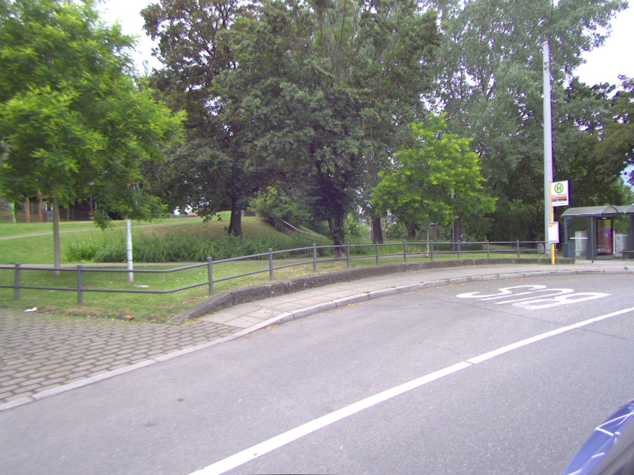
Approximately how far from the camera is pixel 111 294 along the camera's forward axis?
7.63 meters

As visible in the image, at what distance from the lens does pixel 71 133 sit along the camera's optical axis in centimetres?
846

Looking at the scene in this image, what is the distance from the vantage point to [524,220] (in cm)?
5086

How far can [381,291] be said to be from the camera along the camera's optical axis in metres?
9.07

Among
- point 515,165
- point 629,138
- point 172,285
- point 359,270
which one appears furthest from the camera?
point 515,165

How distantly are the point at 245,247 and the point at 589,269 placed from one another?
14.4m

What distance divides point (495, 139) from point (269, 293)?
75.2ft

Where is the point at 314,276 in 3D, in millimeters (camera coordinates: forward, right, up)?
(9382, -66, -898)

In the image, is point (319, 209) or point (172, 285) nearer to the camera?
point (172, 285)

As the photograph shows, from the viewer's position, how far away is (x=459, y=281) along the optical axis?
1158cm

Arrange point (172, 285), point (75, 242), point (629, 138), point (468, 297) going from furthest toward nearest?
point (629, 138), point (75, 242), point (468, 297), point (172, 285)

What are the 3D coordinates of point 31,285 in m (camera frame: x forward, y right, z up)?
(8.91, -6.77, -1.10)

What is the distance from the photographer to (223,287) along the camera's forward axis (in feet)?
25.8

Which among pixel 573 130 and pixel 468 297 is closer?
pixel 468 297

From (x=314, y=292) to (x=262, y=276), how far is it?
4.83ft

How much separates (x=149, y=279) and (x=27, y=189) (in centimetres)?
511

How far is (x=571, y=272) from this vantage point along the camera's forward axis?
14.3 meters

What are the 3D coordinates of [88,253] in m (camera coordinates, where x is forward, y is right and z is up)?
(17.27, -10.41, -0.70)

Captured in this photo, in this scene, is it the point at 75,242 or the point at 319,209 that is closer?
the point at 319,209

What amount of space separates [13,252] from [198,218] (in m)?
16.1

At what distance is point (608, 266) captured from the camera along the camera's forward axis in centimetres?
1562

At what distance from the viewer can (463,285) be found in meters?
10.9

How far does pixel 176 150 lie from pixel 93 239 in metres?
5.62
